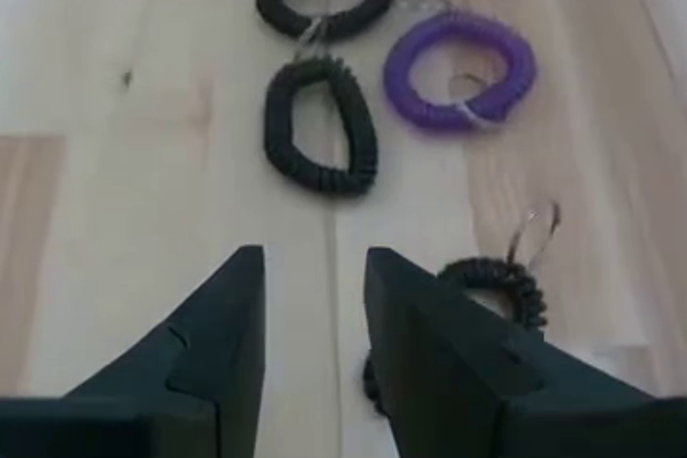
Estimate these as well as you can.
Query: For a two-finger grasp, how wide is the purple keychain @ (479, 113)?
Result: Best guess: 47 millimetres.
